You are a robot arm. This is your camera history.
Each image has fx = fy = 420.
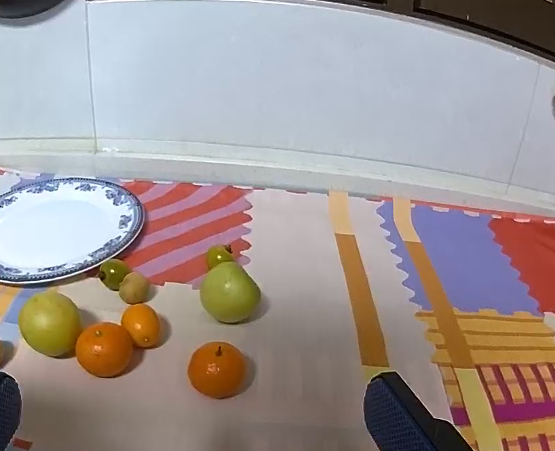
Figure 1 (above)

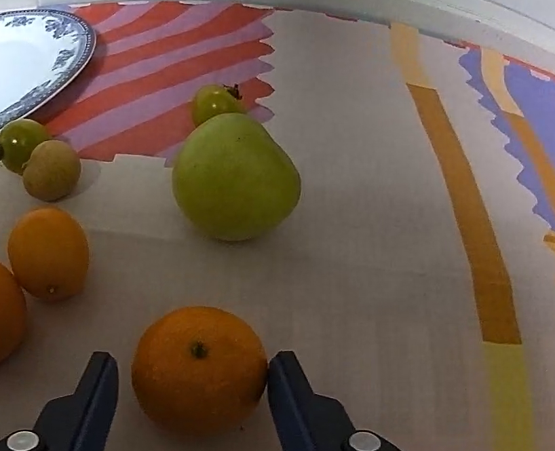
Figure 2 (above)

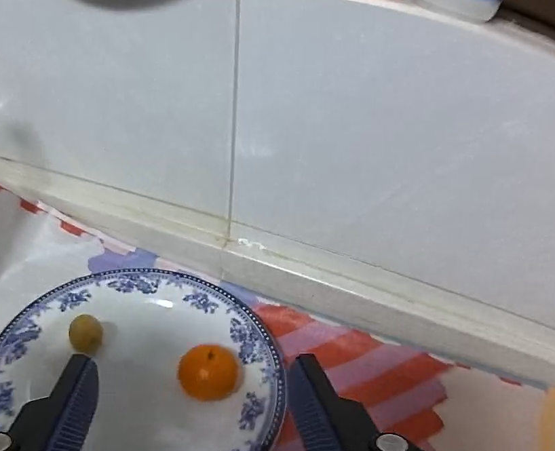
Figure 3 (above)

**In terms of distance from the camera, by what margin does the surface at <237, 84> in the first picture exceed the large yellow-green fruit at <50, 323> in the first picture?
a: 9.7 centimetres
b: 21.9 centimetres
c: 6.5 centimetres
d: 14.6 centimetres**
b

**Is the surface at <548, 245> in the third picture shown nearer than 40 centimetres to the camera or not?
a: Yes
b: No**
a

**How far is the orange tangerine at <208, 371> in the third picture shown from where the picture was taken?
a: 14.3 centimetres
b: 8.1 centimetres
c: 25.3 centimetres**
c

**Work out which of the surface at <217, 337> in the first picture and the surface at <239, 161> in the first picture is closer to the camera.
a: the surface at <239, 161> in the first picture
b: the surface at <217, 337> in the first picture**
b

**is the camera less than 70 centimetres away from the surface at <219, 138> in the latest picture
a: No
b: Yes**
b

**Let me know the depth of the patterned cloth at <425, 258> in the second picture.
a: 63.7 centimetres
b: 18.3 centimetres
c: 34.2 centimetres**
b

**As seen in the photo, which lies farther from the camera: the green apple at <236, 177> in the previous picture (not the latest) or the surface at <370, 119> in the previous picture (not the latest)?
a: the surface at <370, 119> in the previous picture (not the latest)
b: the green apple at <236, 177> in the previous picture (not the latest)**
a

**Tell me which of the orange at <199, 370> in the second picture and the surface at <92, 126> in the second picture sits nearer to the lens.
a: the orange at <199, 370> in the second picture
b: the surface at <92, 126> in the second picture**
a

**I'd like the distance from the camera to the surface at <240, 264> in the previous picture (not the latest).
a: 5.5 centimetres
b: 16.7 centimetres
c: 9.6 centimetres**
b

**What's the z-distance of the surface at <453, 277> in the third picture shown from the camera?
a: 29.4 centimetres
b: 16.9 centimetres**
a

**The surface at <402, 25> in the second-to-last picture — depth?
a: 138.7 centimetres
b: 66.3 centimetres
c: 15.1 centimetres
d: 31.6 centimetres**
d

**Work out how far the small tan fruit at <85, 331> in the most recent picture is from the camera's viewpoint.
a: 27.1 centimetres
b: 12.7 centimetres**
a

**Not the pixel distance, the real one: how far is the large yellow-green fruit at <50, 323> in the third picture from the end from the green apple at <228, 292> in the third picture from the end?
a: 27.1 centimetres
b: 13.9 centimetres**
b

